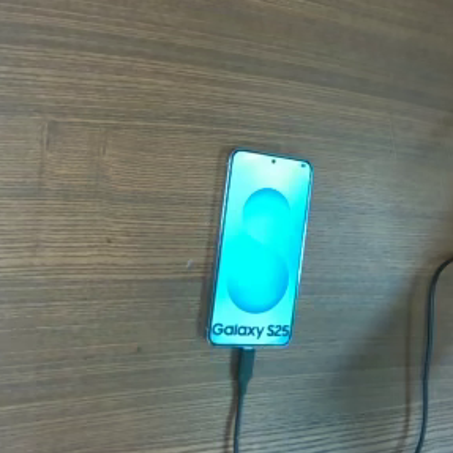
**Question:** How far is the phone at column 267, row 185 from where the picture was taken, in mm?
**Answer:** 389

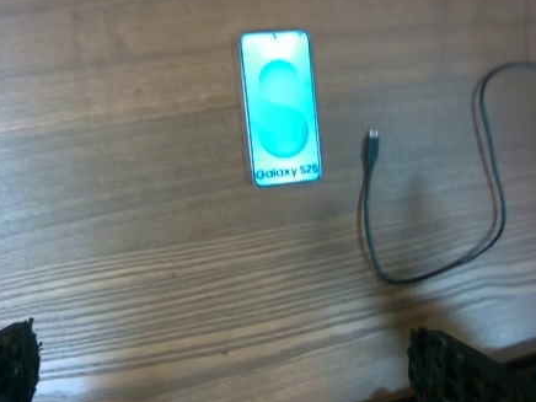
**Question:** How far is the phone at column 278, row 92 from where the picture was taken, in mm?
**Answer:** 387

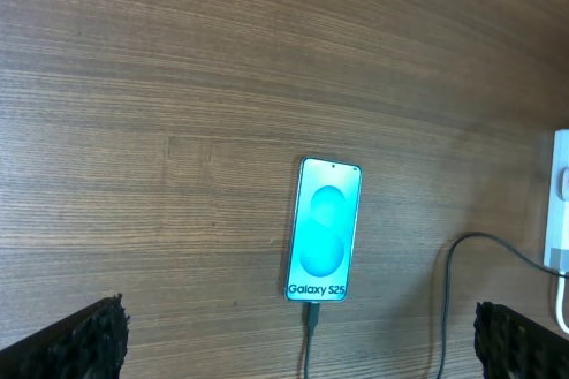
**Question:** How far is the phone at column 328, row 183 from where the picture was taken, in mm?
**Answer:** 388

